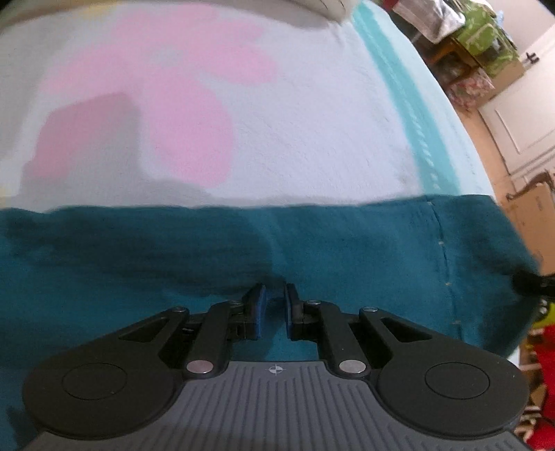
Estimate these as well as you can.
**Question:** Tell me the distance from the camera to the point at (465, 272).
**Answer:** 7.7 in, roughly.

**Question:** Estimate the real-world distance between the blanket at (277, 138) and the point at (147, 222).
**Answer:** Roughly 4.8 in.

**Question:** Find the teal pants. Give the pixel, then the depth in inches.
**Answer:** (312, 242), 6.4 in

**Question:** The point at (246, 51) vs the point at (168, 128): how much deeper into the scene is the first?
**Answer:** The point at (246, 51) is 2.4 in farther back.

